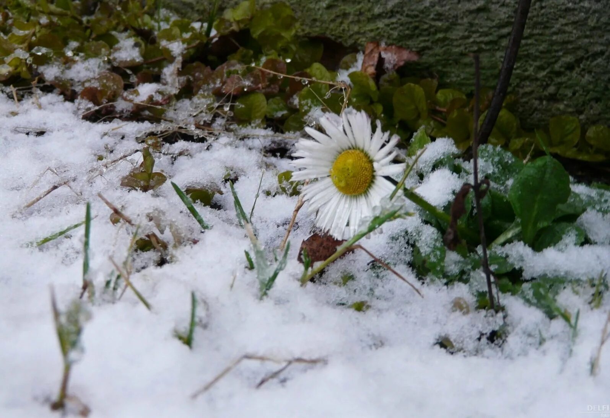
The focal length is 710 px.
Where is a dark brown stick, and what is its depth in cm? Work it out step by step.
Position in the image: (477, 184)
Edges: (474, 55), (492, 308)
Apparent span = √((492 - 474)² + (308 - 55)²) = 254 px
True span ≈ 4.8 cm
Depth = focal length × true span / apparent span = 710 × 4.8 / 254 = 13.4 cm
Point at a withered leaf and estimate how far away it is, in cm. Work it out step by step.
Position in the image: (455, 216)
Edges: (448, 248), (466, 183)
Apparent span = √((466 - 448)² + (248 - 183)²) = 67 px
True span ≈ 1.3 cm
Depth = focal length × true span / apparent span = 710 × 1.3 / 67 = 13.8 cm
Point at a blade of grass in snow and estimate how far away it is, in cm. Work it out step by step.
Position in the image: (258, 249)
Edges: (230, 181), (272, 285)
Apparent span = √((272 - 230)² + (285 - 181)²) = 112 px
True span ≈ 2.3 cm
Depth = focal length × true span / apparent span = 710 × 2.3 / 112 = 14.6 cm
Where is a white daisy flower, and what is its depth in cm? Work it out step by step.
Position in the image: (346, 170)
Edges: (335, 237), (355, 111)
Apparent span = √((355 - 335)² + (237 - 111)²) = 128 px
True span ≈ 2.7 cm
Depth = focal length × true span / apparent span = 710 × 2.7 / 128 = 15.0 cm
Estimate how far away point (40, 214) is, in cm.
17.4
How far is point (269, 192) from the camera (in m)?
0.19
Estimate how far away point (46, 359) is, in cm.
12.5
